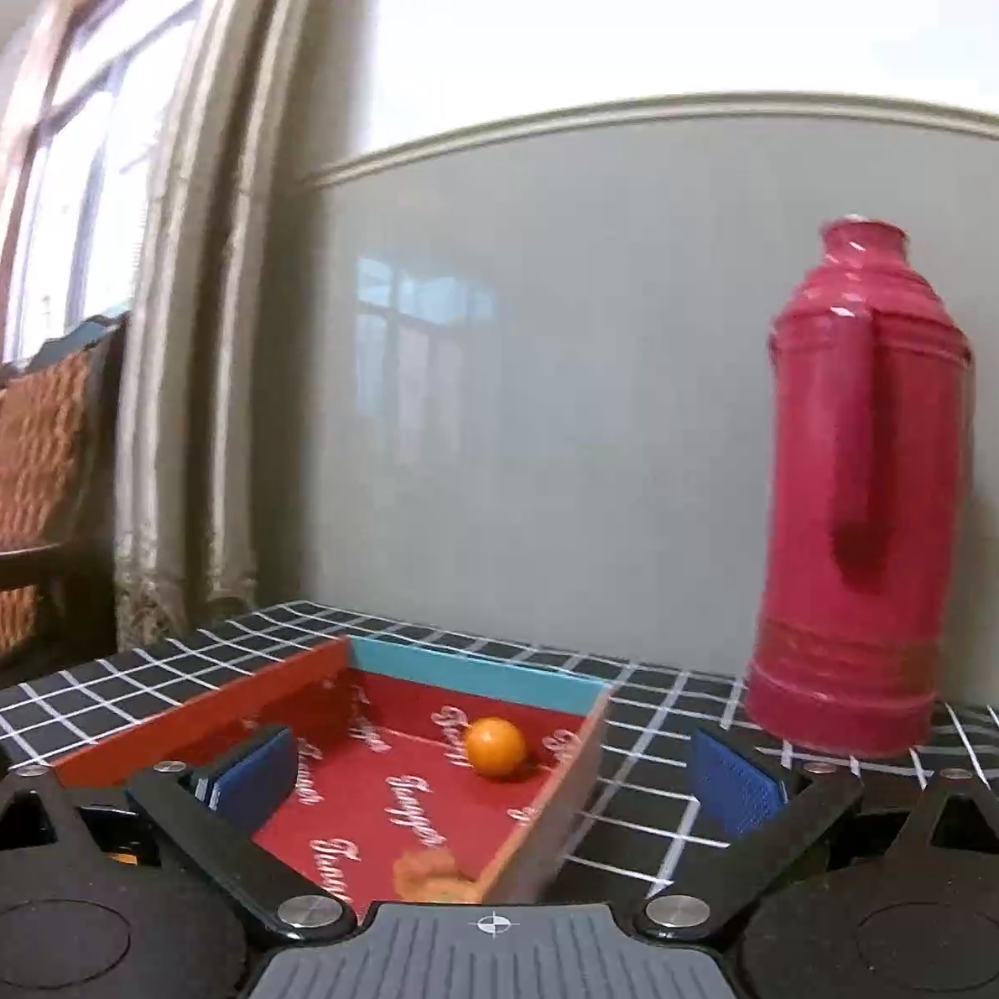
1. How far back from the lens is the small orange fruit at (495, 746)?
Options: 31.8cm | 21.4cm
31.8cm
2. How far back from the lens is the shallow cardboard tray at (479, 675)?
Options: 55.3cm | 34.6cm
34.6cm
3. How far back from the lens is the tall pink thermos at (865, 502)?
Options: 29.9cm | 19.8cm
29.9cm
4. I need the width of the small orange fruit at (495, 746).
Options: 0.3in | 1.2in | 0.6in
1.2in
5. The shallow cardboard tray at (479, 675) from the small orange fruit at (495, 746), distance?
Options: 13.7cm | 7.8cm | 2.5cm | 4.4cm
4.4cm
